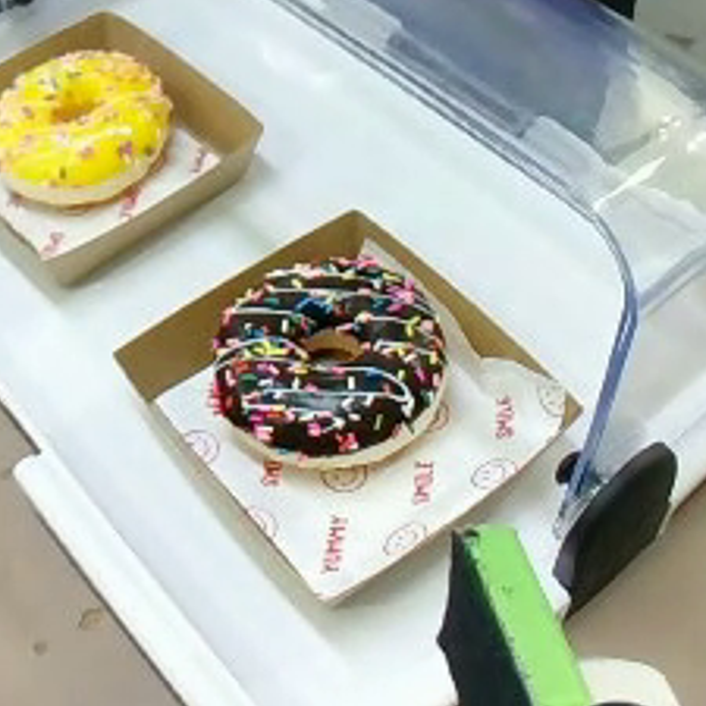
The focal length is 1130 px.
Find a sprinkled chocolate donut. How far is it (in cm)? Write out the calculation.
Pixel: (327, 353)
Opposite edges: (218, 359), (443, 359)
Span in pixels = 443 − 218 = 225 px
Real span ≈ 8.9 cm
Distance = focal length × real span / span in pixels = 1130 × 8.9 / 225 = 44.7 cm
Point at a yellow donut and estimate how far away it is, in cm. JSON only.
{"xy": [83, 123], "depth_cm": 55.5}
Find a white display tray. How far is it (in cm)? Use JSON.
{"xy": [309, 688], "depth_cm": 38.4}
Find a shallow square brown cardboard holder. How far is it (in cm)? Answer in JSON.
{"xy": [208, 114], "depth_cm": 56.3}
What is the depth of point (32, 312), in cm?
51.7
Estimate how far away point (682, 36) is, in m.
1.84
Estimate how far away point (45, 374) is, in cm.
49.0
